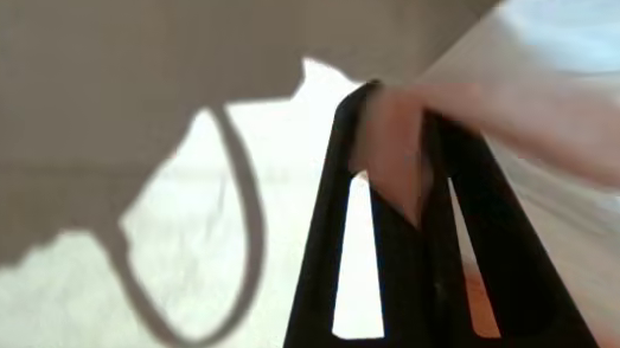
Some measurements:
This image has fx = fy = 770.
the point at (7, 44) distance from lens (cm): 31.7
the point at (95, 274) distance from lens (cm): 36.0
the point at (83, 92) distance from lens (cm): 32.8
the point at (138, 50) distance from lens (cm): 32.5
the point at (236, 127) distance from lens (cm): 34.4
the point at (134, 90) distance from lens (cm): 33.1
